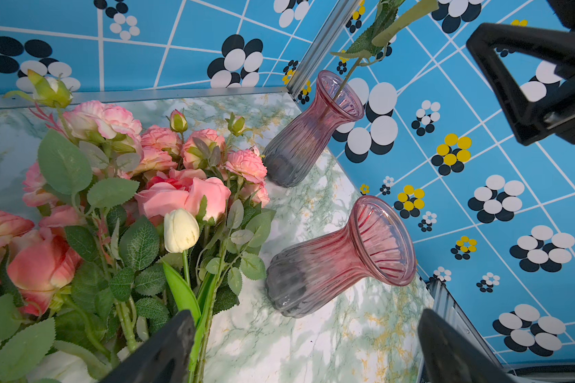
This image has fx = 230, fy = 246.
Can you see if the pink bloom @ x=244, y=163 is left of the fingertips? Answer in JSON. -> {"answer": true}
How much should the claw move across and up or down to aim at the broad green leaf @ x=66, y=170 (meters)? Answer in JSON. Positive means left and up. -> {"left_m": 0.218, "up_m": 0.009}
Follow the gripper's pointing line: does it get within 0.041 metres of the ribbed pink vase @ x=292, y=151? Answer in JSON. -> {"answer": false}
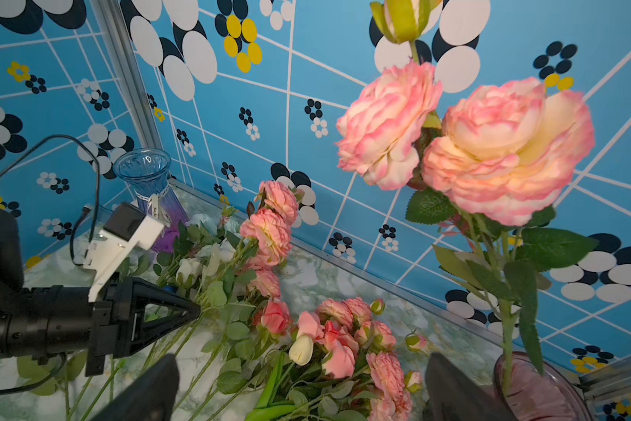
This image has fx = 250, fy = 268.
Can you see if the bud @ x=401, y=16 is left of the fingertips? Answer in JSON. -> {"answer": false}
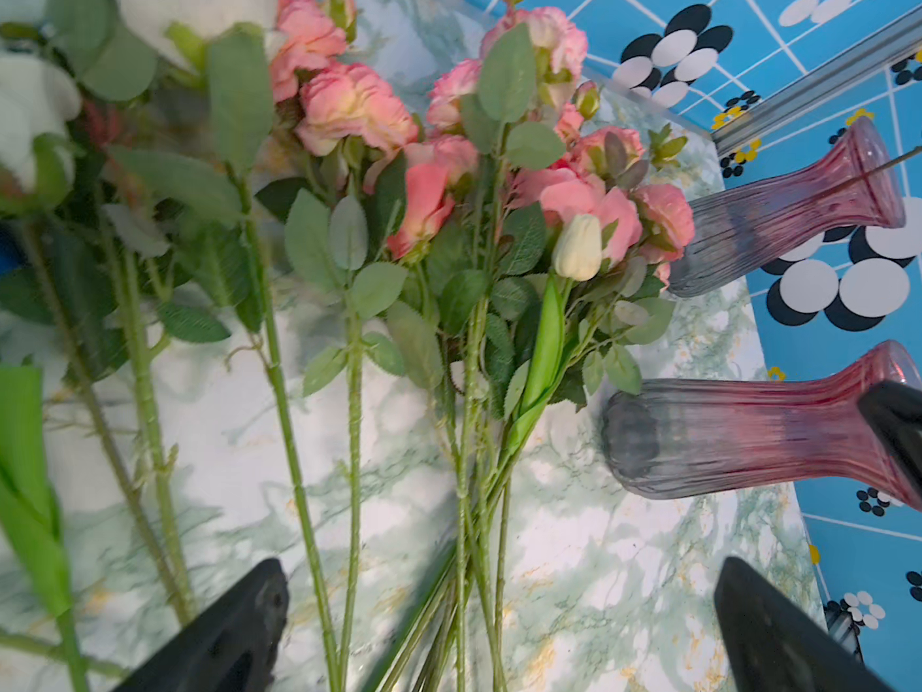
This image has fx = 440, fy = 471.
Can you see if the broad green leaf @ x=238, y=80 is left of the fingertips? Answer in JSON. -> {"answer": true}
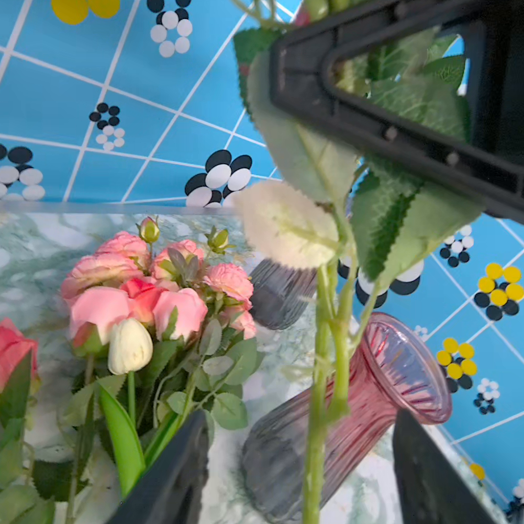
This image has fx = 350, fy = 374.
Can you see if the pink bloom @ x=184, y=301 is left of the fingertips? Answer in JSON. -> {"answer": true}
